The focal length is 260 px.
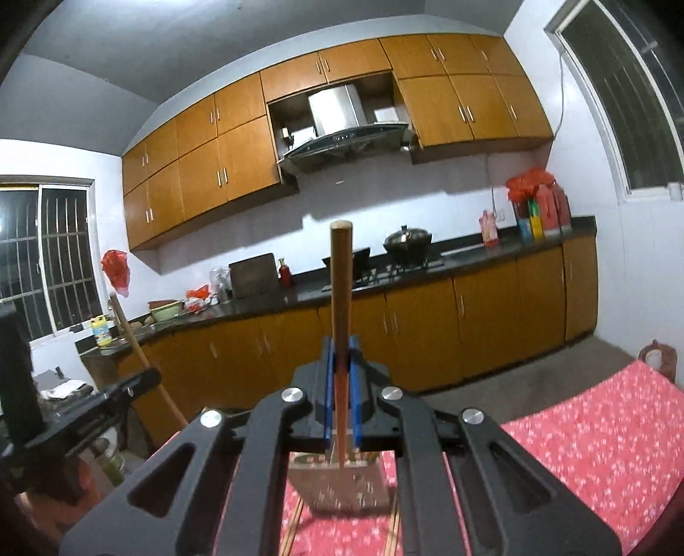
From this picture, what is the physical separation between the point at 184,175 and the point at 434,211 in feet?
6.271

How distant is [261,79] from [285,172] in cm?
79.1

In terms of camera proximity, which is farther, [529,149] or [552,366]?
[529,149]

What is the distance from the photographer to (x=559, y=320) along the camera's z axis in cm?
124.4

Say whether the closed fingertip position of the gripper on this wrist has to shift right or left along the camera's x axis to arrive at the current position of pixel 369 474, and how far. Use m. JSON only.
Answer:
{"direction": "right", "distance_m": 0.034}

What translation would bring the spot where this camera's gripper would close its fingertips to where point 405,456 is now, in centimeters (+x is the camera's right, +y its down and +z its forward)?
(1.6, 1.0, -7.4)

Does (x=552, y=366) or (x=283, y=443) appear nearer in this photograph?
(x=283, y=443)

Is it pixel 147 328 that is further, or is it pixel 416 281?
pixel 147 328

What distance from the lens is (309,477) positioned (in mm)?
263

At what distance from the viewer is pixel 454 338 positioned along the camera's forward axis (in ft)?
4.459

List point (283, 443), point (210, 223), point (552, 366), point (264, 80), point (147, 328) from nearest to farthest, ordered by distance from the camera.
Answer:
1. point (283, 443)
2. point (552, 366)
3. point (264, 80)
4. point (147, 328)
5. point (210, 223)

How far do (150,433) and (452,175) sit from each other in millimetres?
2755

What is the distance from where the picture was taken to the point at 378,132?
1374 mm

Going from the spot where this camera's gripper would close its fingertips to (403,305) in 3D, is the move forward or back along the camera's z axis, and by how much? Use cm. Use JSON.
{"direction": "forward", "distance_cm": 123.7}

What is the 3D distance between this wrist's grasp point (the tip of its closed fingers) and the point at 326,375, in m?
0.039

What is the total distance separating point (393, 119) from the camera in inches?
68.33

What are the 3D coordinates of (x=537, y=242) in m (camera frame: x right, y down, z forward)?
(1.213, -0.229, 1.283)

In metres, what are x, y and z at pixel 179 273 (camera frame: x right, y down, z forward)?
(-1.548, -0.055, 2.181)

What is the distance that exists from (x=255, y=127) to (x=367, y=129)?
770 millimetres

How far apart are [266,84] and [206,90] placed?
67.1 cm

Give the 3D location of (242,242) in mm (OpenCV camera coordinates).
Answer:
(-812, -301, 2044)

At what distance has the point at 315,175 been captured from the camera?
1889mm

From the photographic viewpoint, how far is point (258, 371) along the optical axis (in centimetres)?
154.7

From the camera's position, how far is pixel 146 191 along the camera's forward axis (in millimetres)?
1706

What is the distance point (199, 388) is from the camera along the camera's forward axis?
5.468ft

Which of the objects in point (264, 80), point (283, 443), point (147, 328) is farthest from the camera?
point (147, 328)

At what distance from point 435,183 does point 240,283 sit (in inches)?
66.94
